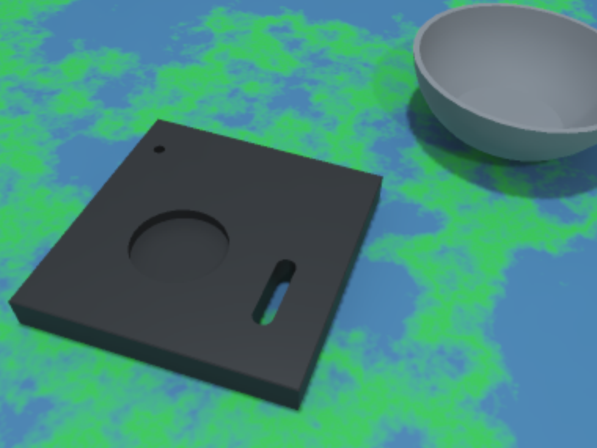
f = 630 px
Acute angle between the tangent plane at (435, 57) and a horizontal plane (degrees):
60 degrees
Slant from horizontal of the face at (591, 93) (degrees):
53 degrees
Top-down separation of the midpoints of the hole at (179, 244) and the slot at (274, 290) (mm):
43 mm
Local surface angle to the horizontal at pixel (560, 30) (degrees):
74 degrees
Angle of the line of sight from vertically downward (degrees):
44 degrees
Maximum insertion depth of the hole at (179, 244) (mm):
5 mm
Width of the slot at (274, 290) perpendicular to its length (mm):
8 mm
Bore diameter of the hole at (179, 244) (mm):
38 mm
